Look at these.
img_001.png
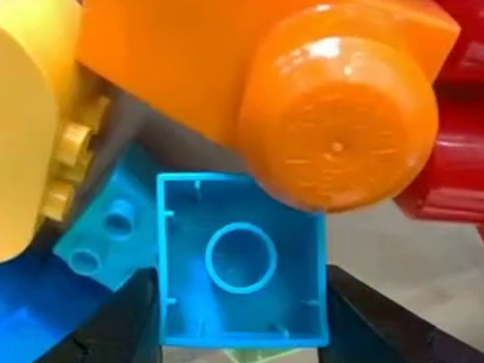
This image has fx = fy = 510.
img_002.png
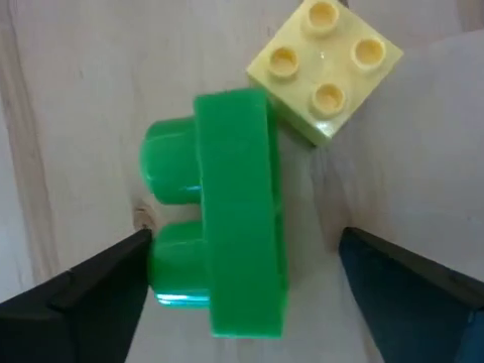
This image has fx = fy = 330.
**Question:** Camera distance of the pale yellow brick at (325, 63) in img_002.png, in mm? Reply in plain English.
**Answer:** In camera coordinates, the pale yellow brick at (325, 63) in img_002.png has a depth of 87 mm.

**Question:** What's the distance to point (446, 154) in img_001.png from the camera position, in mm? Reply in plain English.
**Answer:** The distance between the lens and point (446, 154) in img_001.png is 100 mm.

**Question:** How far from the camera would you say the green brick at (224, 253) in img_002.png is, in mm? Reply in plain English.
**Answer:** From where the picture was taken, the green brick at (224, 253) in img_002.png is about 77 mm away.

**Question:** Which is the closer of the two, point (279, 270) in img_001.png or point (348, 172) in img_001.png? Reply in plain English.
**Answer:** Of point (348, 172) in img_001.png and point (279, 270) in img_001.png, the one nearer the lens is point (348, 172) in img_001.png.

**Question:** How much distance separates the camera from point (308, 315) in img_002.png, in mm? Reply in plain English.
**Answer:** The depth of point (308, 315) in img_002.png is 109 mm.

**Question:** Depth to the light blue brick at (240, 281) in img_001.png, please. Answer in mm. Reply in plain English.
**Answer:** From where the picture was taken, the light blue brick at (240, 281) in img_001.png is about 96 mm away.

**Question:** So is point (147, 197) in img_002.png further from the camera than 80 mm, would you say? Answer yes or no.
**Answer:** yes

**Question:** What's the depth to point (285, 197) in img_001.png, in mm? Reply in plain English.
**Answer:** Point (285, 197) in img_001.png appears at a camera distance of 76 mm.

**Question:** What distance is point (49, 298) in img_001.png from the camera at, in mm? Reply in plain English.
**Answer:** The image puts point (49, 298) in img_001.png at a depth of 137 mm.

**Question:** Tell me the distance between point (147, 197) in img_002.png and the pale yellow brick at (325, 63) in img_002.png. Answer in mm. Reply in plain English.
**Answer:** The direct distance between point (147, 197) in img_002.png and the pale yellow brick at (325, 63) in img_002.png works out to 70 mm.

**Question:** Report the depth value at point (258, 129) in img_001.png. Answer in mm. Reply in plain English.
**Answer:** Point (258, 129) in img_001.png appears at a camera distance of 72 mm.

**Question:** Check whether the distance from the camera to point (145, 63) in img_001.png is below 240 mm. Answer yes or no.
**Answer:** yes

